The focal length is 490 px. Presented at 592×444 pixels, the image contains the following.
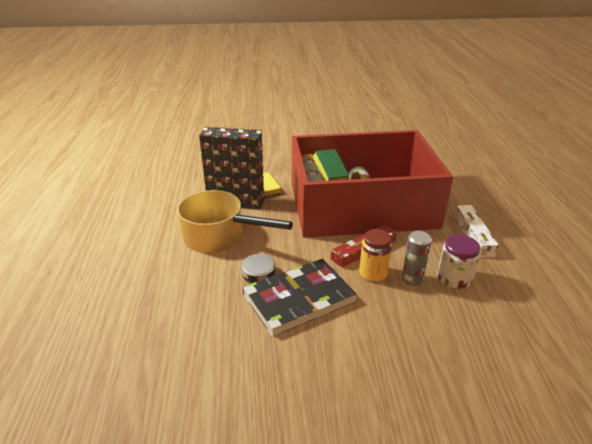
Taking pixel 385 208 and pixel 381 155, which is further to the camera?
pixel 381 155

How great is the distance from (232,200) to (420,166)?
58.5cm

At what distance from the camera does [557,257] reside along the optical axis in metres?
1.305

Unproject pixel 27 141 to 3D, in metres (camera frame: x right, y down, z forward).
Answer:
(-1.027, -0.307, 1.869)

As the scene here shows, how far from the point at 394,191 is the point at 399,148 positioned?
30.4 cm

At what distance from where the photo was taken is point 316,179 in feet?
4.704

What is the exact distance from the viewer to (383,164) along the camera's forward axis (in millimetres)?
1600

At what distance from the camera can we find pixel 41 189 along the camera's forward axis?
5.185 feet

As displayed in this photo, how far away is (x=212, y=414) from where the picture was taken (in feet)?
2.996

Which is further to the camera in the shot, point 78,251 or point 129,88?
point 129,88

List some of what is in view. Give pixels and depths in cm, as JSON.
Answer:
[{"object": "jar", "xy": [458, 261], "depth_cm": 115.2}, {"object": "pot", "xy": [216, 211], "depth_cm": 143.2}, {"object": "sponge", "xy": [330, 166], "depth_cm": 145.6}]

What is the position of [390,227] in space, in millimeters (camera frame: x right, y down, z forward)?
(265, 15, 1386)

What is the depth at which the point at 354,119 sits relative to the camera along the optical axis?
80.79 inches

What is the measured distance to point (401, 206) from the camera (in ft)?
4.426

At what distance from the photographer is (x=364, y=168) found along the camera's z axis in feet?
5.180

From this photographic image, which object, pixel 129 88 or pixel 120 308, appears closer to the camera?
pixel 120 308

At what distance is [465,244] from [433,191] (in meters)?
0.215

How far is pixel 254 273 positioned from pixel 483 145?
1111mm
